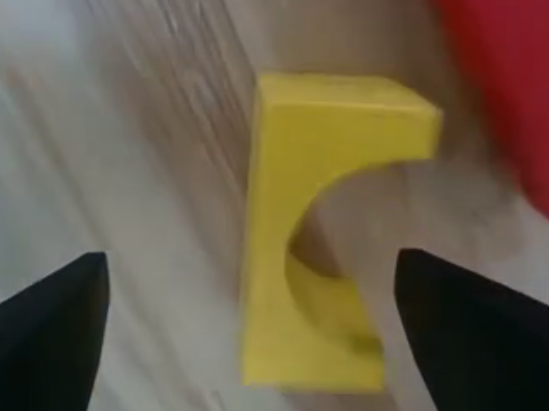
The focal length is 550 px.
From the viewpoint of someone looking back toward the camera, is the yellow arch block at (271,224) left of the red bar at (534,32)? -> no
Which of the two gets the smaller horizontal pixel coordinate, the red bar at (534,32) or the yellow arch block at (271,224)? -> the yellow arch block
